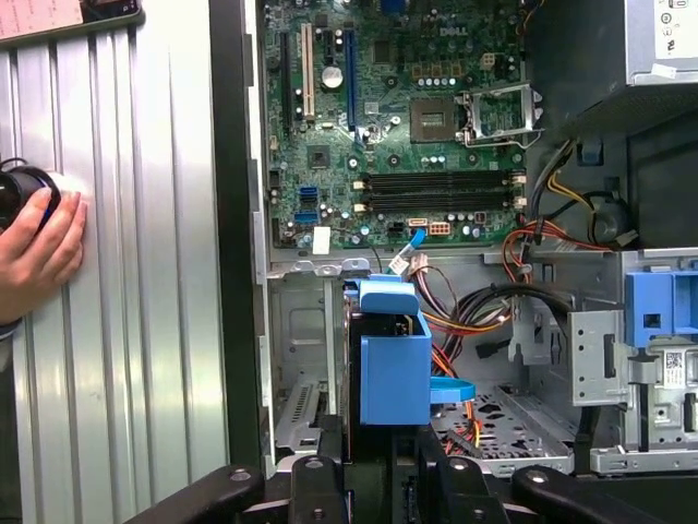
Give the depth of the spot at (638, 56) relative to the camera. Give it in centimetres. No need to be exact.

Maybe 27 cm.

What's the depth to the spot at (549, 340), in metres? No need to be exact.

Roughly 0.37 m.

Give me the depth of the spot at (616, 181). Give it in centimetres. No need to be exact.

Somewhere near 42 cm.

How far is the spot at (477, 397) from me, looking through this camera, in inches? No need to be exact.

That's 16 in.

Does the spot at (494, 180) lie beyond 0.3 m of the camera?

yes

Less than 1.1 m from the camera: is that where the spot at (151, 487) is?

yes

